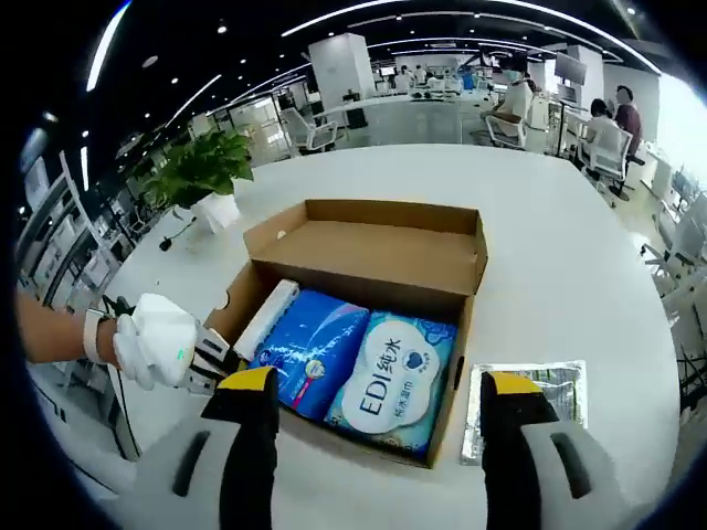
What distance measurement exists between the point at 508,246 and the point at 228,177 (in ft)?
2.29

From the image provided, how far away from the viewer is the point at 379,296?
24.5 centimetres

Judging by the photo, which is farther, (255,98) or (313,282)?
(255,98)

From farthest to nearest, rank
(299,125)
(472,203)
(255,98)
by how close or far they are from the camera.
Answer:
(255,98)
(299,125)
(472,203)

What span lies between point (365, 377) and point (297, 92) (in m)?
5.98

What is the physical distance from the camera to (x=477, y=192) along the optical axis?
475 mm

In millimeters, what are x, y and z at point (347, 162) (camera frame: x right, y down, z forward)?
(-70, -386, 771)

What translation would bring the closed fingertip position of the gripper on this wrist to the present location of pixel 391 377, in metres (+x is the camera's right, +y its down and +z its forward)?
(0.010, 0.036, 0.058)

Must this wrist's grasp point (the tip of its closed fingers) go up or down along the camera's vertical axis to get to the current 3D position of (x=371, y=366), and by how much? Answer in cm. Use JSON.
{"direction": "down", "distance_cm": 3.0}

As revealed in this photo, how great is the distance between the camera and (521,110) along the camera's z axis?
53.38 inches

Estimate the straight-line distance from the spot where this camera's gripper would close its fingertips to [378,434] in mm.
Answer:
85

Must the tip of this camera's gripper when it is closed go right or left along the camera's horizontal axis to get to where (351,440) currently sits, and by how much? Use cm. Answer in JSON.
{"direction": "left", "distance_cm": 2.4}

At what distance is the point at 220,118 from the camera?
149.99 inches

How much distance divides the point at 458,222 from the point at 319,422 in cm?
30.2

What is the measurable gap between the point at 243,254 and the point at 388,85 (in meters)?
5.17

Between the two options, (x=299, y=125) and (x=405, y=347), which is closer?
(x=405, y=347)

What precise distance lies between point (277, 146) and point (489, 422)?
511.6 cm

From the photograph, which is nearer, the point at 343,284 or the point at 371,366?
the point at 371,366

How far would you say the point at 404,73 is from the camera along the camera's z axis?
3570mm

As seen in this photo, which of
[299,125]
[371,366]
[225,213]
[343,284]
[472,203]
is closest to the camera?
[371,366]

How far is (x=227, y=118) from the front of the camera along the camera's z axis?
3.90 metres

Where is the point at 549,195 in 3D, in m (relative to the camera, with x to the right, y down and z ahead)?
(0.448, -0.183, 0.421)

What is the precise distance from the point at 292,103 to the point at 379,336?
19.706 feet

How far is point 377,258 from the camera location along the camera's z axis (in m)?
0.27

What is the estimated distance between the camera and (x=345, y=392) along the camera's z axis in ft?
0.61

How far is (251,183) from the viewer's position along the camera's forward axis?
0.92 meters

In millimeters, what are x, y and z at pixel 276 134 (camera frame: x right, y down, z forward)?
(-1917, -2903, 4075)
